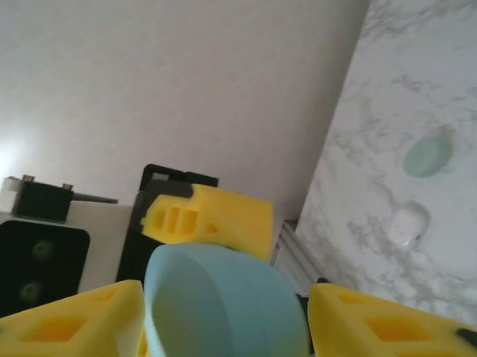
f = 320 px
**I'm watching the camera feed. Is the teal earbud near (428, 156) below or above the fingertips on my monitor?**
In the shot, the teal earbud near (428, 156) is above the fingertips.

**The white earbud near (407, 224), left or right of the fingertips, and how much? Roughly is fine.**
It comes to 10 inches right.

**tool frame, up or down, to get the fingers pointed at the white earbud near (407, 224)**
It's down in the gripper's frame.

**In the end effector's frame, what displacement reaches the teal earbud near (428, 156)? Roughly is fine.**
It's 11 inches right, 4 inches down and 13 inches forward.

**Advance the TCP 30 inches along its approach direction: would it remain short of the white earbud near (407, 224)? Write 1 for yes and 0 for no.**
0

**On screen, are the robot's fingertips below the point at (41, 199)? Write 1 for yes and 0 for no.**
1.

